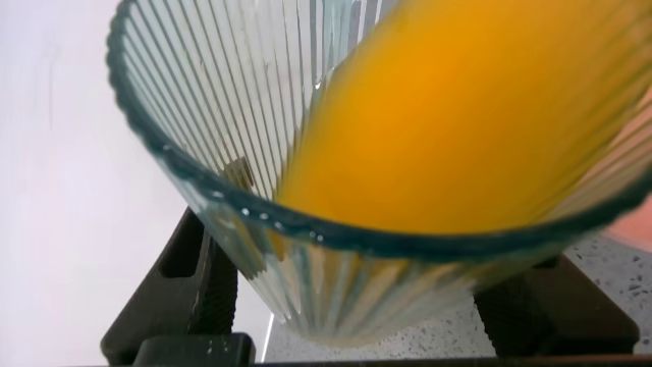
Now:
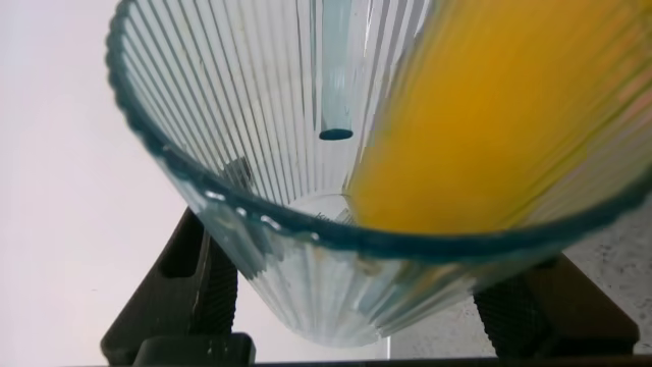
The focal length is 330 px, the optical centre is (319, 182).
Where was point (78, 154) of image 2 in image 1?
out of view
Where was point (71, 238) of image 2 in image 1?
out of view
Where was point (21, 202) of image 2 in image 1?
out of view
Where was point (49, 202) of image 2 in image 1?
out of view
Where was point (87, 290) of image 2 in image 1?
out of view
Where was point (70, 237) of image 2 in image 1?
out of view
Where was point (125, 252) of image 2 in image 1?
out of view
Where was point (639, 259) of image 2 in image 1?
hidden
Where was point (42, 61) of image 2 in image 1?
out of view
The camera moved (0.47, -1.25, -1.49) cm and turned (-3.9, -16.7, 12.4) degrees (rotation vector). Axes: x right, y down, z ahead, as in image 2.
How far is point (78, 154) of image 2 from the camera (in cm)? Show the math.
In image 1: out of view, so can't triangulate
Depth ≈ 39.4 cm
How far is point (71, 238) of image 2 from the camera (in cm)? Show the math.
In image 1: out of view, so can't triangulate
Depth ≈ 41.1 cm
